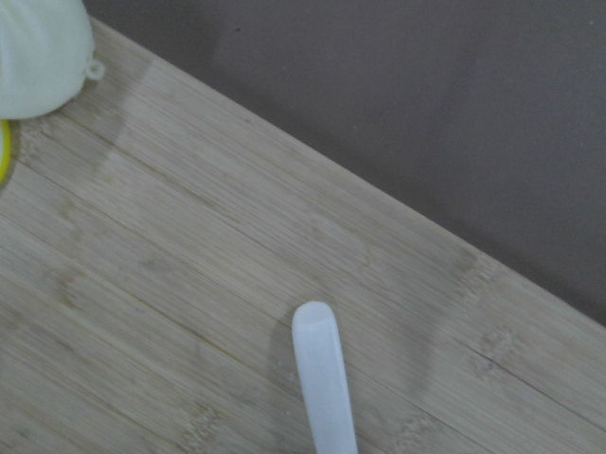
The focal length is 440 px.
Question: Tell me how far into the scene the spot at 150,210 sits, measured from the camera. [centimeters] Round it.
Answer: Estimated at 17cm.

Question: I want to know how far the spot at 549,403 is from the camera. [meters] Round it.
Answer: The spot at 549,403 sits about 0.17m away.

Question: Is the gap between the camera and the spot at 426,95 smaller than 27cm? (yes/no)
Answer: yes

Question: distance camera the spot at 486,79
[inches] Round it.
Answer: Around 7in.

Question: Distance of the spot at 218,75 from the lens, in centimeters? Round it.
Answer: It's roughly 18cm from the lens.

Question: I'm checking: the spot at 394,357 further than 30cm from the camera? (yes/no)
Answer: no

